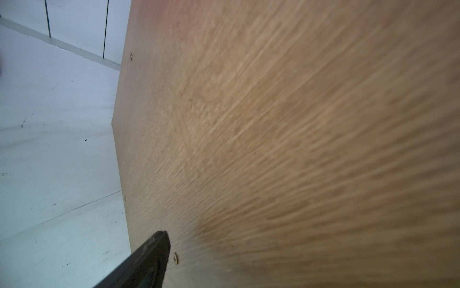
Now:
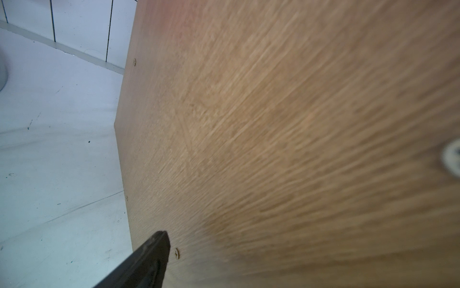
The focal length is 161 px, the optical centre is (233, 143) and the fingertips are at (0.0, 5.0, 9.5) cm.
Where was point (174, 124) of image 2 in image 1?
[171, 121]
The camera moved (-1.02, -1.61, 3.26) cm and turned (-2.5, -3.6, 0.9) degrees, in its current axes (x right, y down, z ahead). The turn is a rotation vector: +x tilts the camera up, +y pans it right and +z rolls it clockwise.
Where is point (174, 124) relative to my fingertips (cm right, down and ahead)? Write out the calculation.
Same point in image 1: (171, 121)
Lens distortion: small, but non-square pixels can throw off triangulation
Estimated depth ~ 12.2 cm
Right of the camera = (x - centre x) * depth / focal length = (174 - 233) * 12.2 / 161 = -4.5 cm
Down from the camera = (y - centre y) * depth / focal length = (124 - 143) * 12.2 / 161 = -1.4 cm
From the fingertips = (right, down, depth) - fingertips = (-4.5, -1.4, 12.2) - (0.0, 5.0, 9.5) = (-4.5, -6.4, 2.7) cm
If I closed now, would that point be between the fingertips? no
